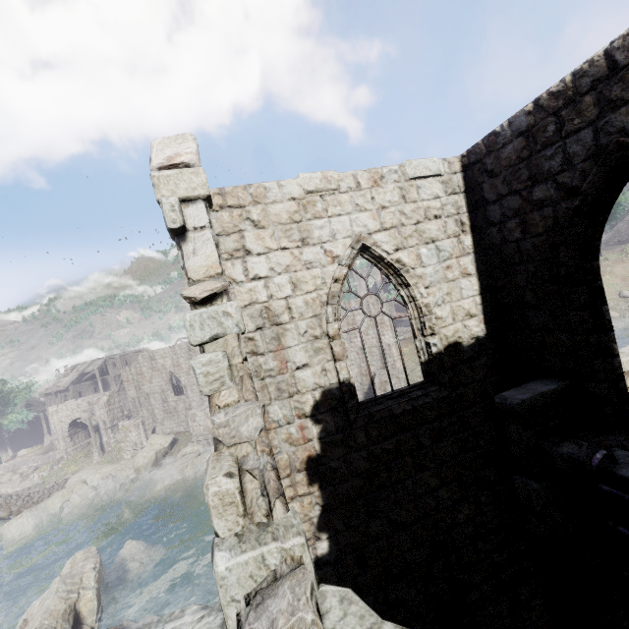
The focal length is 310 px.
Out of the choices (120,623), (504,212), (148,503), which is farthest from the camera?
(148,503)

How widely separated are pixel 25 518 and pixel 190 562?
20046mm

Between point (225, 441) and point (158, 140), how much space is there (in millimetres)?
3608

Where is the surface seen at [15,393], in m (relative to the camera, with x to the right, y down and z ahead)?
(-44.69, 11.82, 46.97)

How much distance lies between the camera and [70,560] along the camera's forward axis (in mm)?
15188

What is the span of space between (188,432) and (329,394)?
34474 millimetres

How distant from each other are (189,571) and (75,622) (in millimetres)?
5301

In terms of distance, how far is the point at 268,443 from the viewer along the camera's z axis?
2568 millimetres

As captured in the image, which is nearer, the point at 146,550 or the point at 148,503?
the point at 146,550

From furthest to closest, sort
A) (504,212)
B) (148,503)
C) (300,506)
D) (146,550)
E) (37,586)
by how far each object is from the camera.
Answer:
(148,503), (37,586), (146,550), (504,212), (300,506)

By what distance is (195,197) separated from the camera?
3.61 m

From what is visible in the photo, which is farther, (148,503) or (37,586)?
(148,503)

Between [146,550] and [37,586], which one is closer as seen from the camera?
[146,550]

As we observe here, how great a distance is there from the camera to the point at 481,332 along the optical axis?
21.0ft

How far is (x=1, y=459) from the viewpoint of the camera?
4956 centimetres

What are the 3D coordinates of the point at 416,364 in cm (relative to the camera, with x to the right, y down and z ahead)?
(1030, 503, 3184)

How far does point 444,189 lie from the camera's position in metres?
6.34

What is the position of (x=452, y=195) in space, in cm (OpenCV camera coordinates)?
(280, -242, 638)

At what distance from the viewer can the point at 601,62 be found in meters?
4.01

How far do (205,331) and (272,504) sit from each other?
1778 millimetres

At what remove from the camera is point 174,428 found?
3553 centimetres

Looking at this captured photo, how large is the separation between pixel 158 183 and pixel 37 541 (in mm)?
33828

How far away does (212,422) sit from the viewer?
2.52 meters
